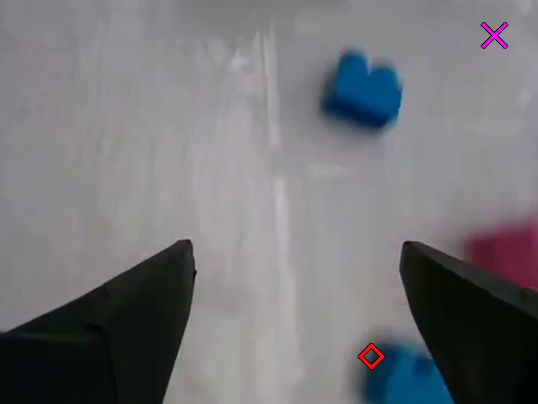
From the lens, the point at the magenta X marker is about 0.421 metres away.
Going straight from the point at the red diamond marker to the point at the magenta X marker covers 0.386 metres.
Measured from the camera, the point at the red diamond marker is 0.311 metres away.
